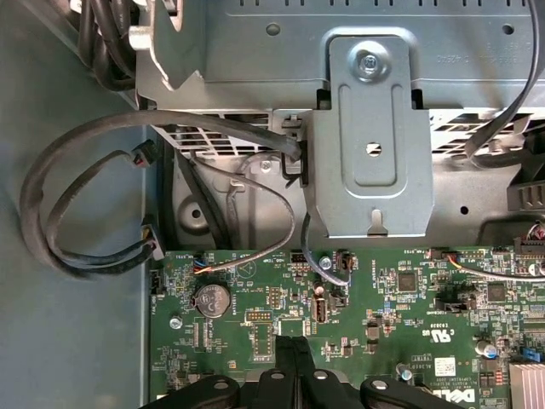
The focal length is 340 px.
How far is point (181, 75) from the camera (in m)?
0.10
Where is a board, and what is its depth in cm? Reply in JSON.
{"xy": [243, 348], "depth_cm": 21.0}
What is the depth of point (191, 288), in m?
0.21
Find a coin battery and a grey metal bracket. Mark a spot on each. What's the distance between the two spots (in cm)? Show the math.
Coin battery: pixel (210, 300), depth ≈ 20.5 cm
Grey metal bracket: pixel (370, 145), depth ≈ 13.6 cm
Difference across the image ≈ 11.3 cm
Depth difference = 20.5 - 13.6 = 6.9 cm
Total distance = sqrt(difference across the image^2 + depth difference^2) = sqrt(11.3^2 + 6.9^2) = 13.2 cm
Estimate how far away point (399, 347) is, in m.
0.21
